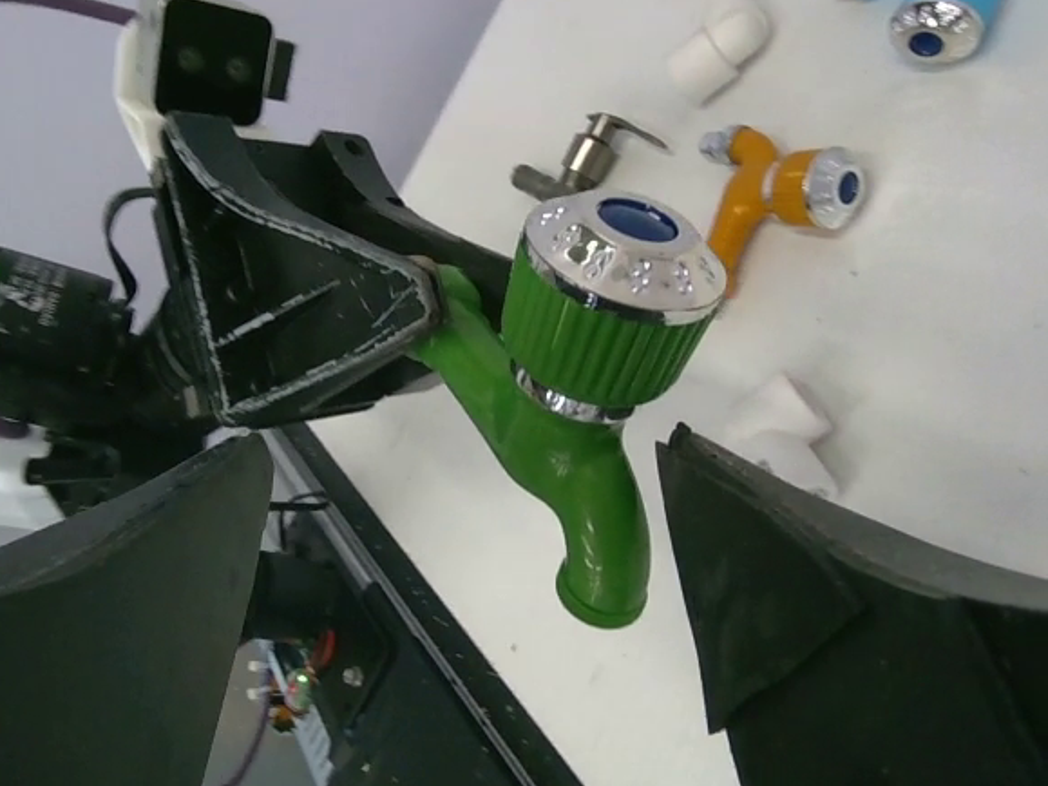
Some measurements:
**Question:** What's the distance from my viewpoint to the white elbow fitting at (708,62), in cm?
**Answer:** 41.4

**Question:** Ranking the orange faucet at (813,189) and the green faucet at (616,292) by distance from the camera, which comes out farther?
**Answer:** orange faucet

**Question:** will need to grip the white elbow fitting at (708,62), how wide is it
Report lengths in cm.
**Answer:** 3.2

